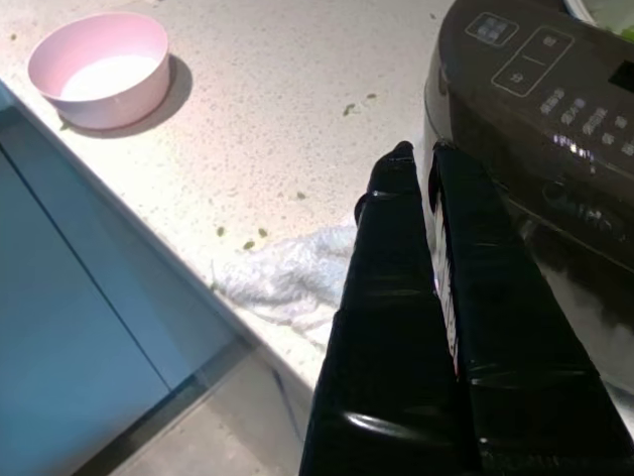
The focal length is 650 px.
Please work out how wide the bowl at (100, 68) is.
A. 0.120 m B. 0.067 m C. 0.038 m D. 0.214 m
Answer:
A
